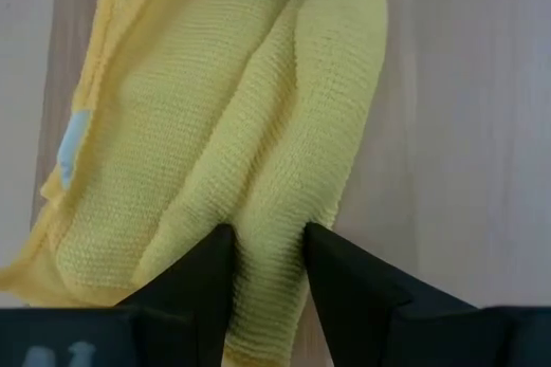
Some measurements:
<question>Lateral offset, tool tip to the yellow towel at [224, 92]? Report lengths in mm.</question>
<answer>left by 14 mm</answer>
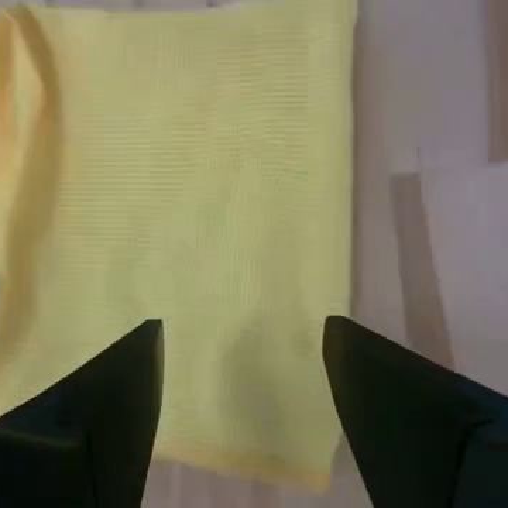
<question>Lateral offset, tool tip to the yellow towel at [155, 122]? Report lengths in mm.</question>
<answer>left by 26 mm</answer>
